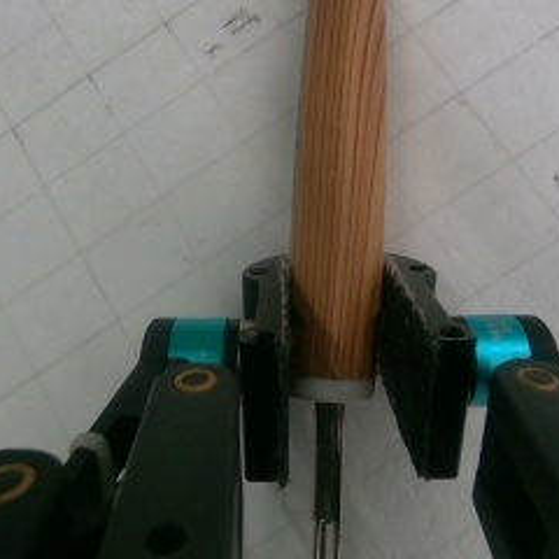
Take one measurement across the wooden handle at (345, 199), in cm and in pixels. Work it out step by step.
True size ≈ 1.6 cm
Edges: (295, 198), (384, 201)
Size in pixels = √((384 - 295)² + (201 - 198)²) = 89 px
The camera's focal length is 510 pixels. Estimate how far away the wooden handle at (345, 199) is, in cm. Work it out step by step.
Depth = focal length · true size / size in pixels = 510 · 1.6 / 89 = 9.2 cm
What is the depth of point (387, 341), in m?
0.087
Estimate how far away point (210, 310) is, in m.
0.116
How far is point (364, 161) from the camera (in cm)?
8.9
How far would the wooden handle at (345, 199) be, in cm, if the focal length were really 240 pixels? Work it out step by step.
Depth = focal length · true size / size in pixels = 240 · 1.6 / 89 = 4.3 cm
